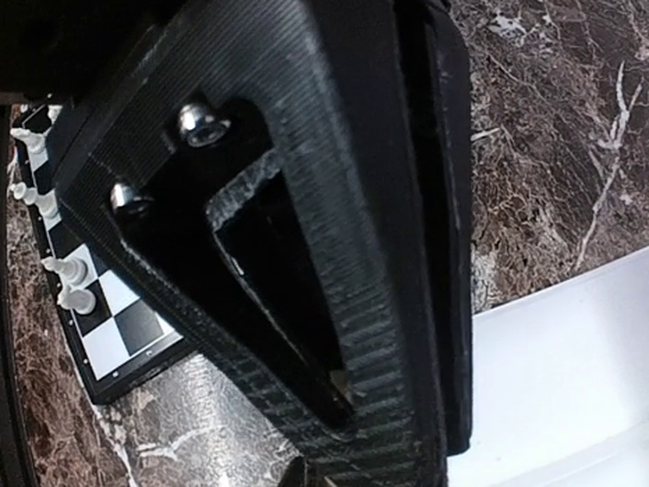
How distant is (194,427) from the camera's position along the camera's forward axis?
29.1 centimetres

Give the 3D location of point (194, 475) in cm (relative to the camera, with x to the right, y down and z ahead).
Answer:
(-8.7, 15.2, 28.2)

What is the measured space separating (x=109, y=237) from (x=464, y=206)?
59 millimetres

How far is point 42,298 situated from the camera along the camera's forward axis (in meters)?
0.341

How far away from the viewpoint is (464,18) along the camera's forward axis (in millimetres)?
330

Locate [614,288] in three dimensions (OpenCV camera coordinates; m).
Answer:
(0.179, 0.029, 0.257)

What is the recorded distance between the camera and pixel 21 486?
30.3 cm

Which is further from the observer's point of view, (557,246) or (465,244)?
(557,246)

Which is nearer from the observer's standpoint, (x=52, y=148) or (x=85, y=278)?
(x=52, y=148)

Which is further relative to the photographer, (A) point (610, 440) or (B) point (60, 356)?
(B) point (60, 356)

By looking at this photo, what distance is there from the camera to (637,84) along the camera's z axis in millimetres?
288

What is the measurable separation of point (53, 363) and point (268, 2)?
0.366 meters

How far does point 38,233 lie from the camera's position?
338 mm

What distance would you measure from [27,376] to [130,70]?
0.369 metres

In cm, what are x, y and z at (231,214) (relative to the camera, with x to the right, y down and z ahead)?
(-1.5, -0.5, 7.8)

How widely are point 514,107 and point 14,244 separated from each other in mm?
420

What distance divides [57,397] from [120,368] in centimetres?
8.0

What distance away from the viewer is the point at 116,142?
0.064m

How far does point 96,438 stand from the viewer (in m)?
0.302

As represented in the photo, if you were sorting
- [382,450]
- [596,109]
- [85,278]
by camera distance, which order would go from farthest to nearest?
[85,278], [596,109], [382,450]

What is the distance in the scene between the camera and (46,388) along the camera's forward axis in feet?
1.049

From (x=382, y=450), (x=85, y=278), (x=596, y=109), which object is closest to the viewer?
(x=382, y=450)

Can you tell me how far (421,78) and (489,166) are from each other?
243 mm
